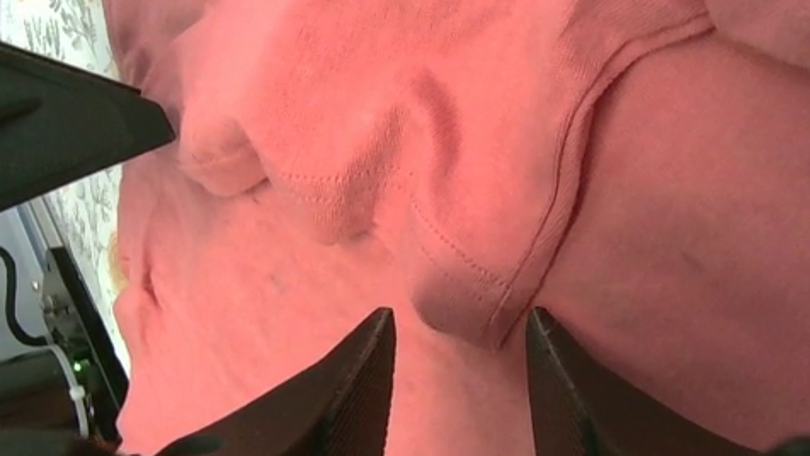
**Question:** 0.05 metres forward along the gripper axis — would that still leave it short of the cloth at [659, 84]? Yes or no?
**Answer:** no

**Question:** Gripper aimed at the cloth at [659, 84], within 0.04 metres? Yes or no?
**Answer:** no

